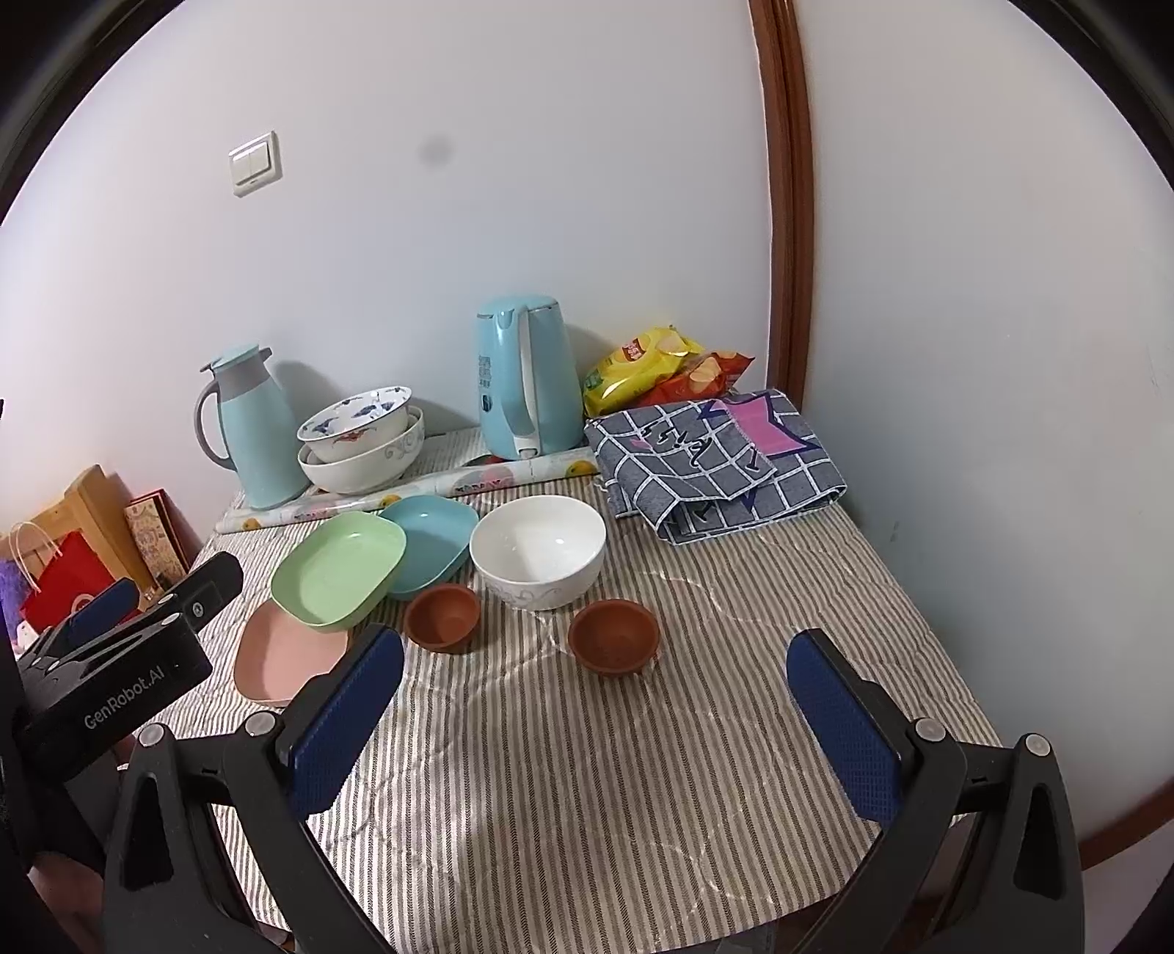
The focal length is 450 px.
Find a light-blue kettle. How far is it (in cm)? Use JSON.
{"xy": [527, 382], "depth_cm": 51.9}
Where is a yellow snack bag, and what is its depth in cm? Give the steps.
Location: (654, 356)
Endpoints: (584, 401), (683, 337)
Size in the image = sqrt((683 - 584)^2 + (401 - 337)^2) = 118 px
True size: about 16.7 cm
Distance = focal length * true size / size in the image = 450 * 16.7 / 118 = 63.7 cm
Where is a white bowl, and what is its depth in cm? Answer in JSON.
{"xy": [536, 551], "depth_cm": 44.2}
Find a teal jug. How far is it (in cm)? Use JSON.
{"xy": [258, 428], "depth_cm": 51.5}
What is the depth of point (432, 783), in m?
0.27
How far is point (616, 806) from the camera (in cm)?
25.8
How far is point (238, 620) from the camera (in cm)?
40.1
